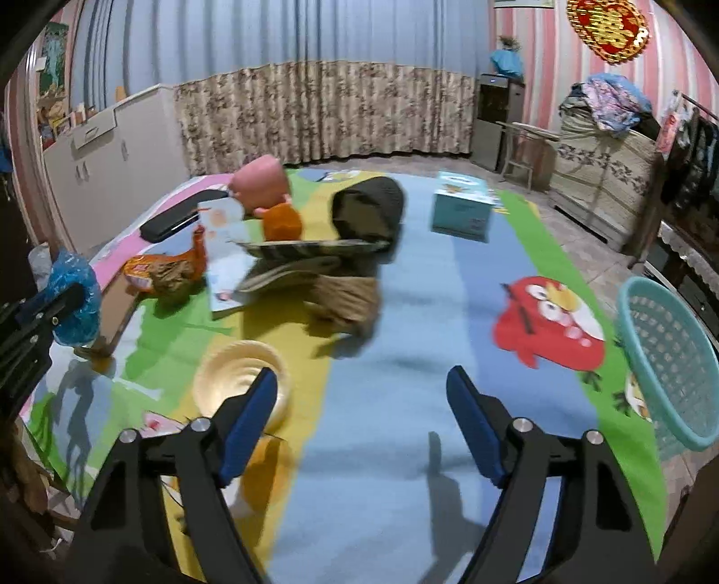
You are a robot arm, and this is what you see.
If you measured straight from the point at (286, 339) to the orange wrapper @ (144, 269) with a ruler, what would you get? 0.201 m
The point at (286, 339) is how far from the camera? 0.193 m
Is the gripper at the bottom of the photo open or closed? Open
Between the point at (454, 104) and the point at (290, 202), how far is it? 2.777 m
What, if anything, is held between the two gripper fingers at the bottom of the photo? Nothing
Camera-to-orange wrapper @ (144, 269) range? 0.238 m
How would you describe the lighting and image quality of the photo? The room is fairly well lit, but the image looks somewhat soft, with fine details smeared and dark, rounded corners.
